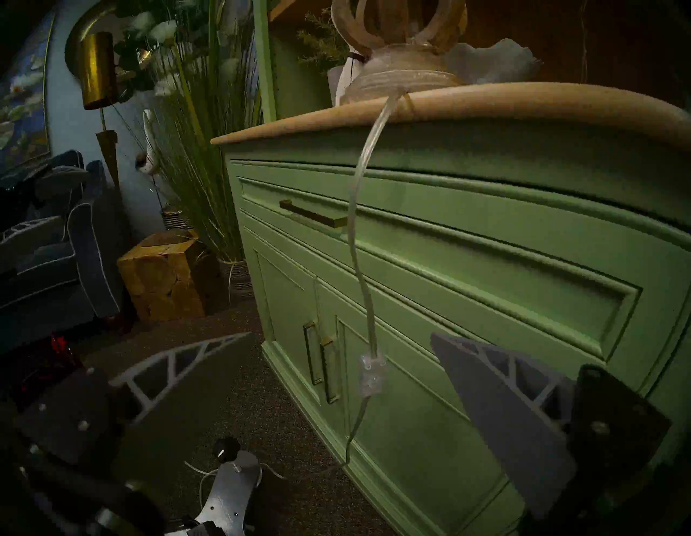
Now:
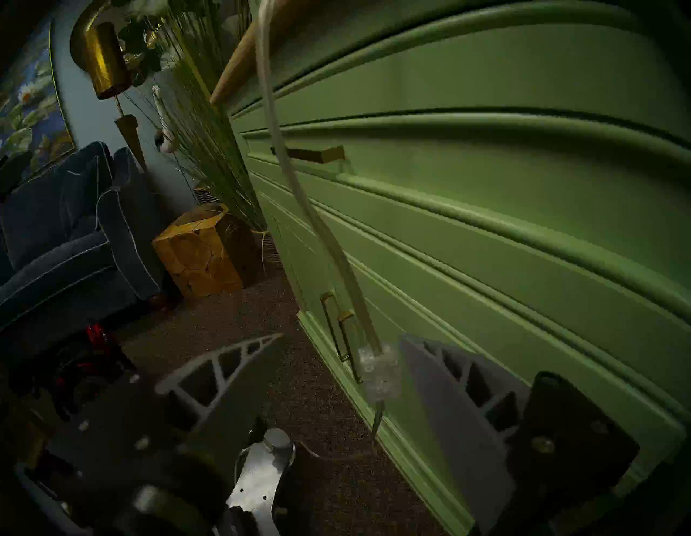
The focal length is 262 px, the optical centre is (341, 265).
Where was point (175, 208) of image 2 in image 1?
[141, 228]
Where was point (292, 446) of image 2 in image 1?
[259, 468]
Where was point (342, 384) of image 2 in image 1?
[306, 411]
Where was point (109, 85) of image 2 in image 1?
[98, 97]
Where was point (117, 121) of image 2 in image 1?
[98, 134]
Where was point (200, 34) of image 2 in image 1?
[201, 71]
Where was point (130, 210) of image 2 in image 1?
[99, 226]
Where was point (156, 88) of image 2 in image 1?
[148, 111]
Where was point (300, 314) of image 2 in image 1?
[265, 344]
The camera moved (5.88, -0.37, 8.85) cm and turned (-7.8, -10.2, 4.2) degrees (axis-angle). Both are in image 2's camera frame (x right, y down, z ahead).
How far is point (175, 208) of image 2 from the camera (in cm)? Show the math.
Match in image 1: (141, 228)
Lens distortion: too large to triangulate
Estimated depth ~ 192.4 cm
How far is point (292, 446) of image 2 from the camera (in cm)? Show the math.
Match in image 1: (259, 468)
Lens distortion: too large to triangulate
Estimated depth ~ 55.3 cm
